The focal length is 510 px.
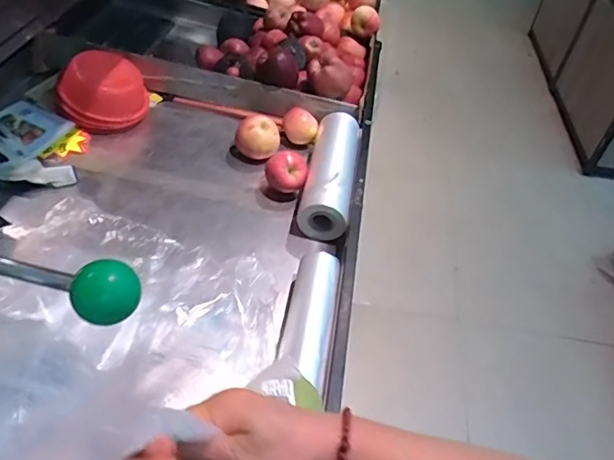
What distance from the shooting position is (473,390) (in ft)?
5.349

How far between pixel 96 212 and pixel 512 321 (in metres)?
1.424

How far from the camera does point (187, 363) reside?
2.254ft

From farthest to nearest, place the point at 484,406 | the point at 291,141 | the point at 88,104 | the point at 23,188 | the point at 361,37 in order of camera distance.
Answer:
the point at 484,406 > the point at 361,37 > the point at 291,141 > the point at 88,104 > the point at 23,188

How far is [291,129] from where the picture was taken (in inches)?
41.94

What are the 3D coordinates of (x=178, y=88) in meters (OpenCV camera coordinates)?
(-0.283, -0.312, 1.114)

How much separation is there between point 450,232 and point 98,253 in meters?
1.507

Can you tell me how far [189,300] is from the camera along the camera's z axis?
0.700 m

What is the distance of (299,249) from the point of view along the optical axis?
0.895 meters

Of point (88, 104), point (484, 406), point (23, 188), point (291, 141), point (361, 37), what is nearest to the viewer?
point (23, 188)

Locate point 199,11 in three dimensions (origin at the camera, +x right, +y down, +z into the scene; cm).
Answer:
(-27.8, -56.7, 131.1)

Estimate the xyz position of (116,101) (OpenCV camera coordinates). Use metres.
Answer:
(-0.362, -0.245, 0.961)

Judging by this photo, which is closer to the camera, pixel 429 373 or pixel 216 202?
pixel 216 202

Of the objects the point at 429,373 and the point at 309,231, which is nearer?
the point at 309,231

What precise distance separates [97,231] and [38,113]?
1.086 feet

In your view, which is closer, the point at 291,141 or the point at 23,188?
the point at 23,188

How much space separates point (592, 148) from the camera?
2165 mm

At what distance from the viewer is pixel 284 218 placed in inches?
37.14

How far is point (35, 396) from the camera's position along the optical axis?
0.890 ft

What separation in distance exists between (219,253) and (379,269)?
0.951 meters

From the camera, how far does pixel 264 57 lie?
1.066m

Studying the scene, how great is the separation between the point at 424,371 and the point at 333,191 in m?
1.013

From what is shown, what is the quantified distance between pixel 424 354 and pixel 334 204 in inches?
38.89
